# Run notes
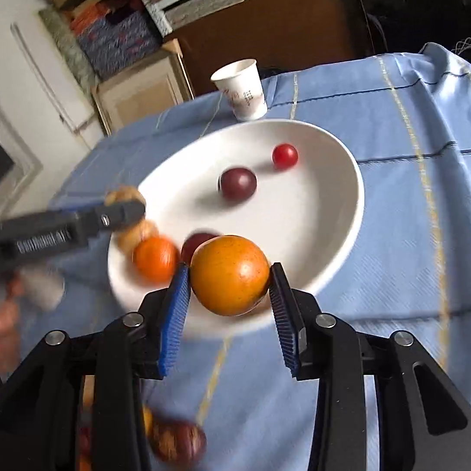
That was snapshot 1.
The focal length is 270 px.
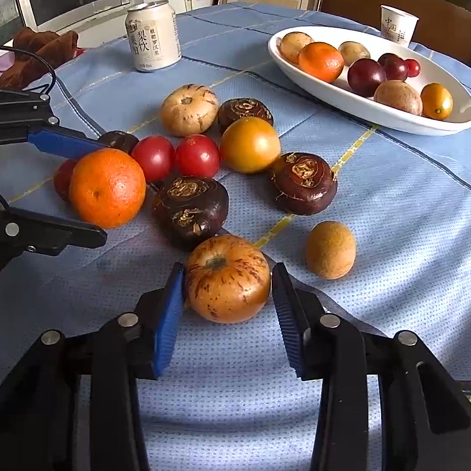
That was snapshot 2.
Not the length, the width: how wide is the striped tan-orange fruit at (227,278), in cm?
3.5cm
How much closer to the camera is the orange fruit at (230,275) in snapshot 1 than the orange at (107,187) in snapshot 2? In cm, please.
2.4cm
